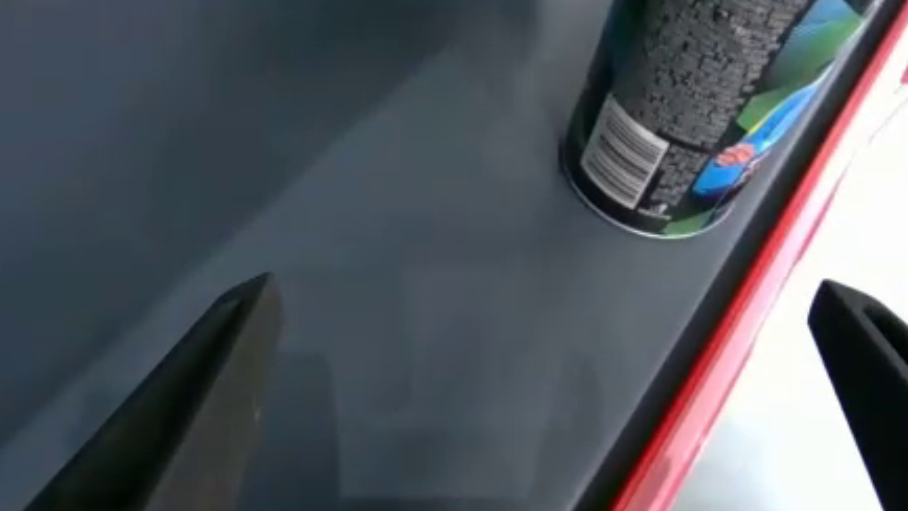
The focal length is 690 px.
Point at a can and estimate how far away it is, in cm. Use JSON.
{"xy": [735, 17], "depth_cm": 16.3}
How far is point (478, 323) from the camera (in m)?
0.21
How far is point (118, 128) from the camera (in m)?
0.23
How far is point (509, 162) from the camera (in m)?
0.24
